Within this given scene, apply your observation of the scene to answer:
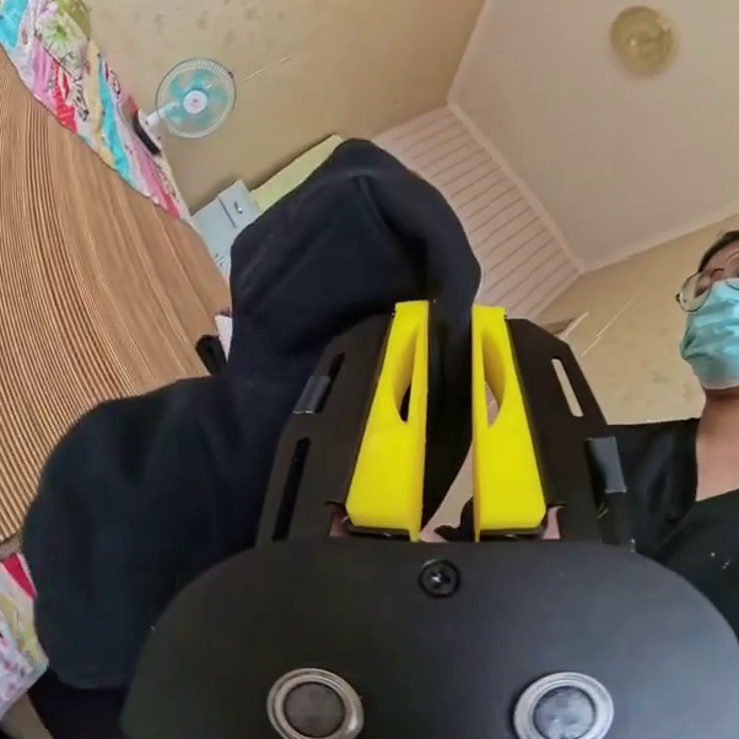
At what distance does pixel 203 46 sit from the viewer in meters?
1.680

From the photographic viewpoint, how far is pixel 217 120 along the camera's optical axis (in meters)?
1.998

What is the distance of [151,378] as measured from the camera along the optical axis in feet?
3.419

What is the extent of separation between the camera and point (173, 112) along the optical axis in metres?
1.799

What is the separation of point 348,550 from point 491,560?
0.081 ft

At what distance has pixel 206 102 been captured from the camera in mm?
1849

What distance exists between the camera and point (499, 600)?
48 mm

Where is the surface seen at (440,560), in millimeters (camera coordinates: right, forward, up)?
(10, 55, -33)

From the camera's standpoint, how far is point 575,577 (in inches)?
1.82

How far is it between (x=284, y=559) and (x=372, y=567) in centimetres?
1.6

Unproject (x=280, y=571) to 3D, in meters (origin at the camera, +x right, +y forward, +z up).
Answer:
(-0.018, 0.059, -0.037)

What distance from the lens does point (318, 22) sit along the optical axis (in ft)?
6.181

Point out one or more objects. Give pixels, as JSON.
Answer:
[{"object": "black long pants", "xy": [230, 432]}]
